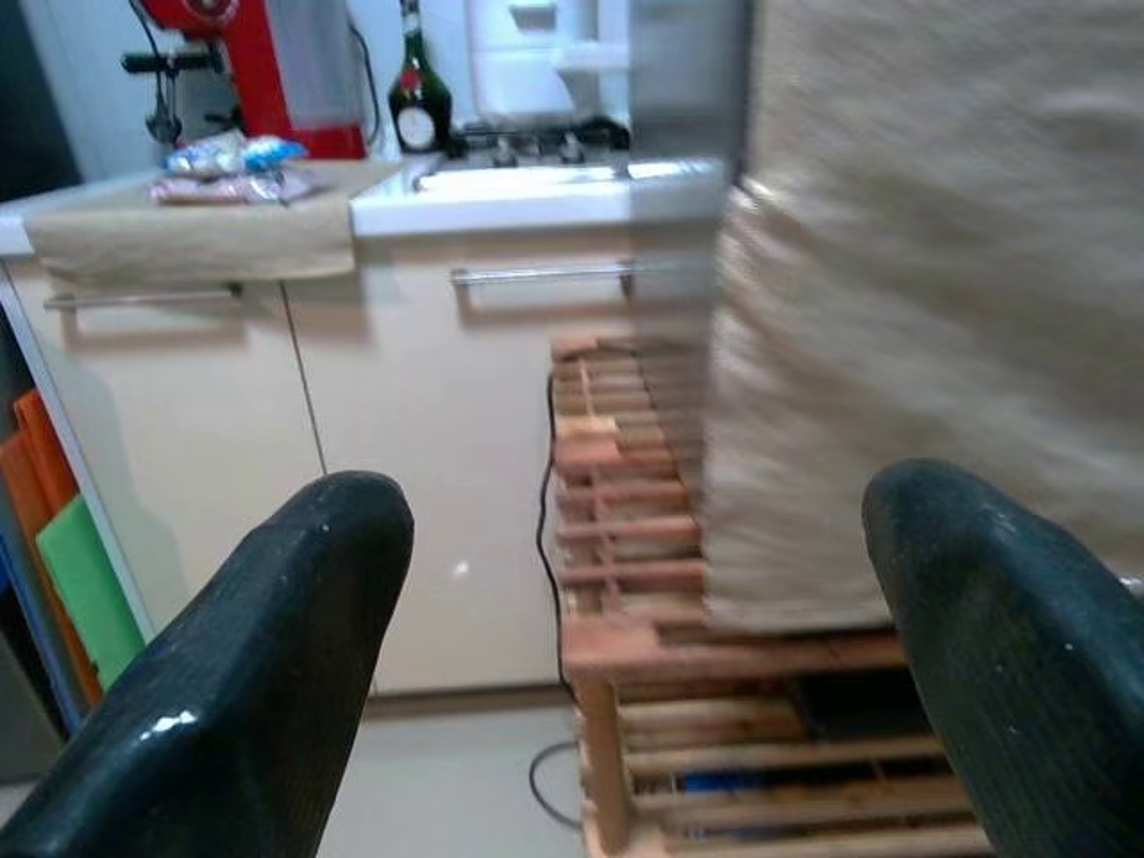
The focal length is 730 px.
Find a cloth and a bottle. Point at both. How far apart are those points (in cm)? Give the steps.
Cloth: pixel (113, 240), depth ~ 73.9 cm
Bottle: pixel (419, 93), depth ~ 106.5 cm
Difference in the image plane ~ 38.7 cm
Depth difference = 106.5 - 73.9 = 32.6 cm
Distance = sqrt(difference in the image plane**2 + depth difference**2) = sqrt(38.7**2 + 32.6**2) = 50.6 cm
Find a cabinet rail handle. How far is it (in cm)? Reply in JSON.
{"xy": [233, 294], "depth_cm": 77.6}
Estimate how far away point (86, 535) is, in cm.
88.6
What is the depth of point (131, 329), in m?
0.80
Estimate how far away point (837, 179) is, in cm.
28.9
